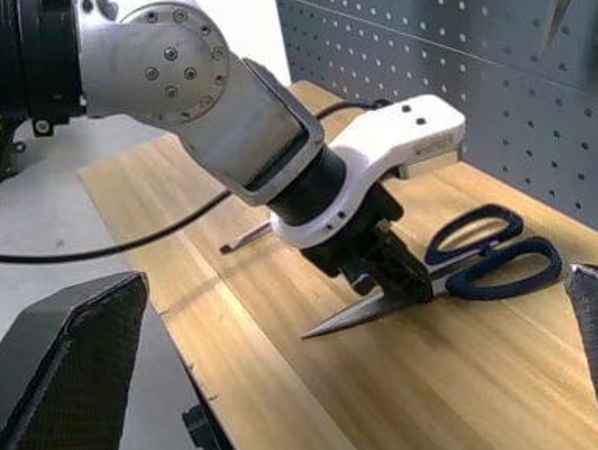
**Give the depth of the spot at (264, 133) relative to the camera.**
~32.6 cm

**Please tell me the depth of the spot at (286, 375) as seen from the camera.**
~38.9 cm

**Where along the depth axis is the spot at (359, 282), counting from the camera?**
~41.1 cm

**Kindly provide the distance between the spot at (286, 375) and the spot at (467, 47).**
~28.8 cm

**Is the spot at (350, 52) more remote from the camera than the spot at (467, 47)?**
yes

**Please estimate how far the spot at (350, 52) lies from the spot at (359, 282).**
~32.0 cm

